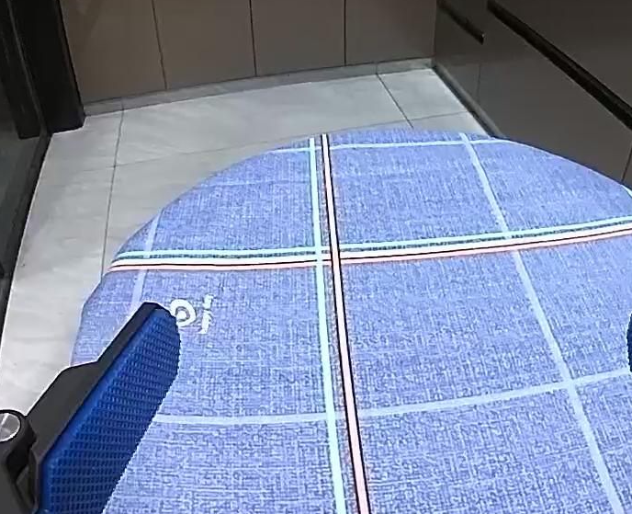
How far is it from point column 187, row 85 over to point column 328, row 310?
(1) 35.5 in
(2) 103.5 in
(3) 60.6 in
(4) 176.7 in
3
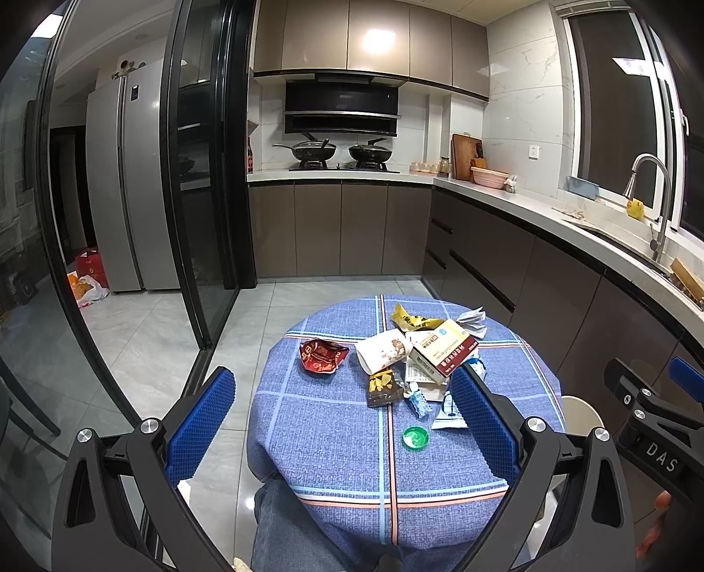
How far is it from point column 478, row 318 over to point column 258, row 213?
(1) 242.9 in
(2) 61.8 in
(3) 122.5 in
2
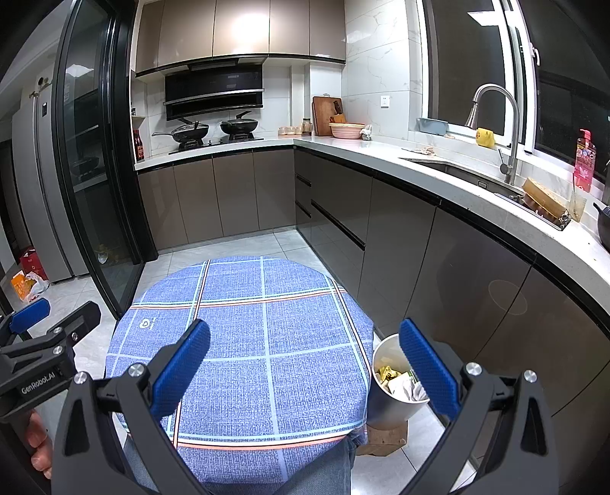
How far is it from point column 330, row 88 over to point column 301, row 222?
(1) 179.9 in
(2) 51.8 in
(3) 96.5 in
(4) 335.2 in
2
